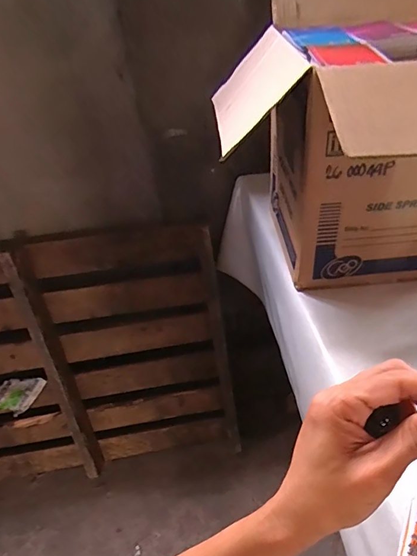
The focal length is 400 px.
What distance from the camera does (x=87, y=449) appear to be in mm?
1174

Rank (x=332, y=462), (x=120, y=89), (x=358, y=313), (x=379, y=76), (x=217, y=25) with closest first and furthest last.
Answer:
(x=332, y=462) → (x=379, y=76) → (x=358, y=313) → (x=217, y=25) → (x=120, y=89)

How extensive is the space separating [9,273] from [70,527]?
2.483 ft

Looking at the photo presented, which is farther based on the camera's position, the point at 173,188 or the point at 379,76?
the point at 173,188

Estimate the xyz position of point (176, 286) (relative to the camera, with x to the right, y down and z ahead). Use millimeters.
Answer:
(-84, 47, 1198)

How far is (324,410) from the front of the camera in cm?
19.2

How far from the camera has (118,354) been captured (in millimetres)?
1210

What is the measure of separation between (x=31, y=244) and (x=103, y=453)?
2.216 ft

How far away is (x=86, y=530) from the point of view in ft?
3.648

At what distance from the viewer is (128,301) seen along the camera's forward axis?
47.03 inches

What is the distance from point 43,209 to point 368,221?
89.2cm

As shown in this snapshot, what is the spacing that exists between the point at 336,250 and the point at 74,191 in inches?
31.31

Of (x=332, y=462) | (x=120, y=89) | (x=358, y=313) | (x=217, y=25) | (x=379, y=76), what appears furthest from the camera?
(x=120, y=89)

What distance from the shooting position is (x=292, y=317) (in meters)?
0.680

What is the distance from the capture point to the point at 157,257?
118.9 cm

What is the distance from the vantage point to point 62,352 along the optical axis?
3.872ft

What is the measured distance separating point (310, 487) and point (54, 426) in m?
1.230

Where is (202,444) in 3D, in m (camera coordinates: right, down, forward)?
(-0.019, 0.581, 1.284)

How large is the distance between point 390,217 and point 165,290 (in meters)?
0.735

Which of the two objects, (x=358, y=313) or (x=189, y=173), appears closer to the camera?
(x=358, y=313)

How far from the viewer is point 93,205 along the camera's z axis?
1.223m

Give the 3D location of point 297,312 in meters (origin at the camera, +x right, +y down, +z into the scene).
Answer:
(0.150, 0.065, 0.657)

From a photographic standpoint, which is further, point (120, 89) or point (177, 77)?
point (120, 89)
